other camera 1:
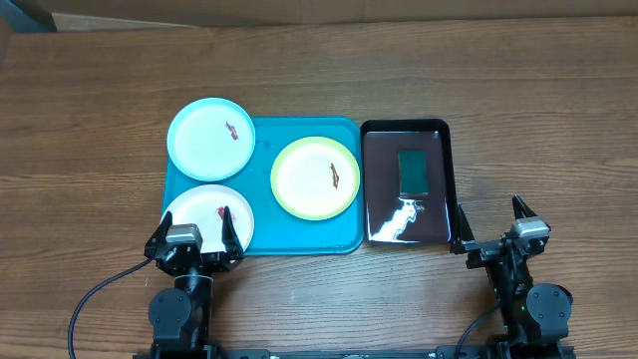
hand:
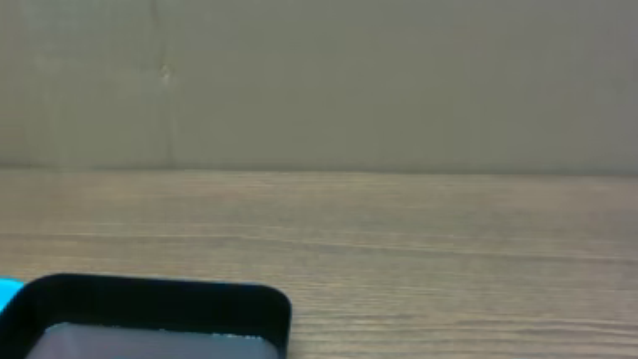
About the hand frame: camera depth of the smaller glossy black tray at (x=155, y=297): 362 millimeters.
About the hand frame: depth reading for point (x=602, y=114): 604 millimeters.
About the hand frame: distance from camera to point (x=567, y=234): 517 millimeters.
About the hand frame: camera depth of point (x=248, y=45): 572 millimeters.
